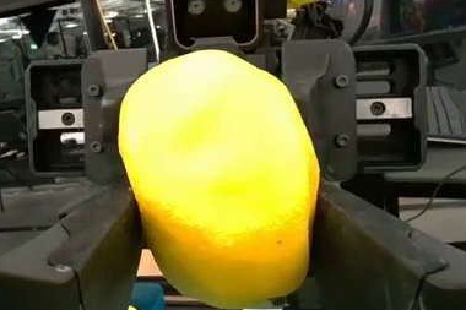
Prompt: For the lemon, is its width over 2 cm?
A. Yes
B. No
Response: A

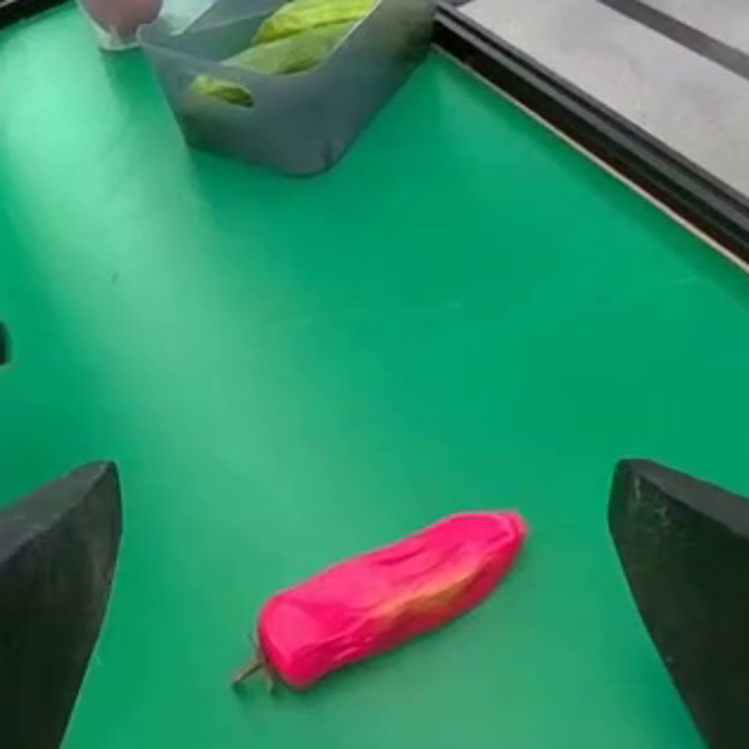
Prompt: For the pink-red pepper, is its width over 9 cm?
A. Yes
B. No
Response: B

